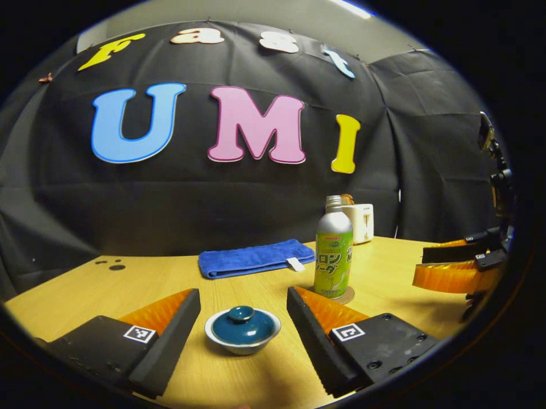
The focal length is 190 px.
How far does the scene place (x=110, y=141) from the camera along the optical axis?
35.1cm

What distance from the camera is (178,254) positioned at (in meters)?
0.543

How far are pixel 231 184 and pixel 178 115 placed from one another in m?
0.324

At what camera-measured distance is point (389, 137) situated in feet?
2.750

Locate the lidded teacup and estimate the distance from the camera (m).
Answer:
(243,330), 0.128 m

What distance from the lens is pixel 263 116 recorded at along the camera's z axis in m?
0.574

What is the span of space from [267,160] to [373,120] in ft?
2.309

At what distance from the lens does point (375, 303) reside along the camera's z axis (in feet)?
0.711

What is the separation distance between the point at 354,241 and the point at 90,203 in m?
0.943

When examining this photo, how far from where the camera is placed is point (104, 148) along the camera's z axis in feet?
1.136

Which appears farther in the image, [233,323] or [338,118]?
[338,118]

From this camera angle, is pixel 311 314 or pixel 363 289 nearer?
pixel 311 314

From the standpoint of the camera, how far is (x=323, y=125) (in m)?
0.683

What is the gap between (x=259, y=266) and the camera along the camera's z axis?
1.446 ft

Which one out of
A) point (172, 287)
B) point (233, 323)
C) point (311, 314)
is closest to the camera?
point (311, 314)

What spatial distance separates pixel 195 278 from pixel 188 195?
294 mm

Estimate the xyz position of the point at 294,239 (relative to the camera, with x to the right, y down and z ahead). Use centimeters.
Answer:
(9.1, 16.3, 73.1)

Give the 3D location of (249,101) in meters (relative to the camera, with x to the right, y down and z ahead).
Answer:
(-0.067, -0.418, 0.543)
